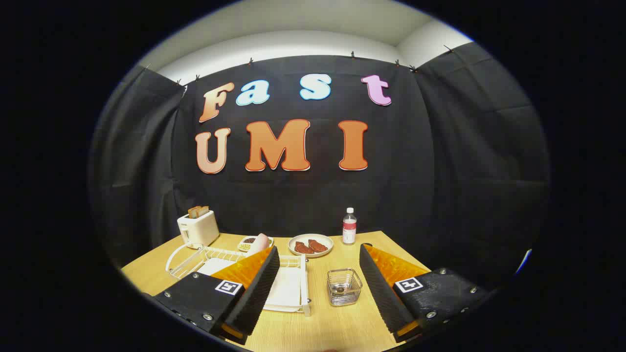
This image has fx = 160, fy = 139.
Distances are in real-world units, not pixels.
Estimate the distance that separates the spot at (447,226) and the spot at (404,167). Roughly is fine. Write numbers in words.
Four hundred ninety-six millimetres.
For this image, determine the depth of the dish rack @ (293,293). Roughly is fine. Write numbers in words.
Three hundred twenty-three millimetres.
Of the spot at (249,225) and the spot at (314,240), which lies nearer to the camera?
The spot at (314,240).
